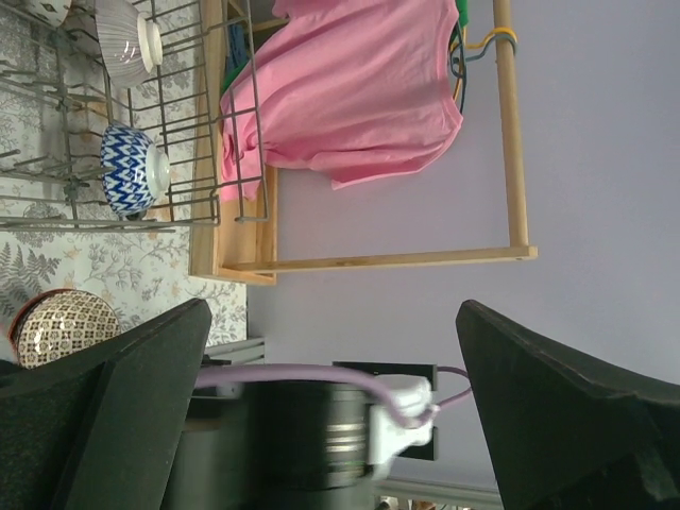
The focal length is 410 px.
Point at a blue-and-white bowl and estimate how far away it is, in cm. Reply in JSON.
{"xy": [135, 181], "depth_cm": 49.8}
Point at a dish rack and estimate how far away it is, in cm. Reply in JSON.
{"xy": [53, 71], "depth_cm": 52.6}
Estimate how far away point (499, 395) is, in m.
0.115
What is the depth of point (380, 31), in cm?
72.2
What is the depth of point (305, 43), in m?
0.728
